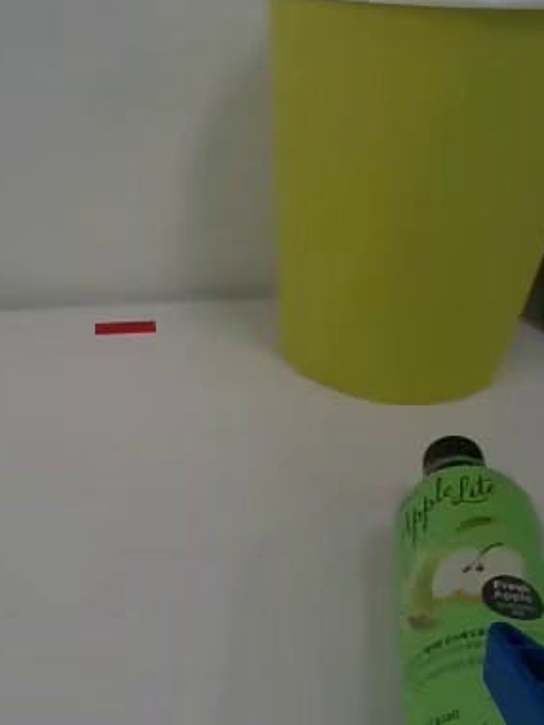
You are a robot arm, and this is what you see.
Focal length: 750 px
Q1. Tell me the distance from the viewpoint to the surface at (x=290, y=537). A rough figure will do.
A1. ~38 centimeters

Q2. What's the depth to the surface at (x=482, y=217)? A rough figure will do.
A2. ~43 centimeters

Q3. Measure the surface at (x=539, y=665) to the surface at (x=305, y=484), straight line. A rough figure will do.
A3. ~29 centimeters

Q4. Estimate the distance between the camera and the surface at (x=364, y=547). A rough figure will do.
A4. ~37 centimeters

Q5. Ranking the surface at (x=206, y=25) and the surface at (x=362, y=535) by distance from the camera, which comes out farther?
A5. the surface at (x=206, y=25)

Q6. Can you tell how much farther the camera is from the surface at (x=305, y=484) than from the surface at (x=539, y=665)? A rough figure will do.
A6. ~29 centimeters

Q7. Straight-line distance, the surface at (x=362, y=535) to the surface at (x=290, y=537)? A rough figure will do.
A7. ~4 centimeters

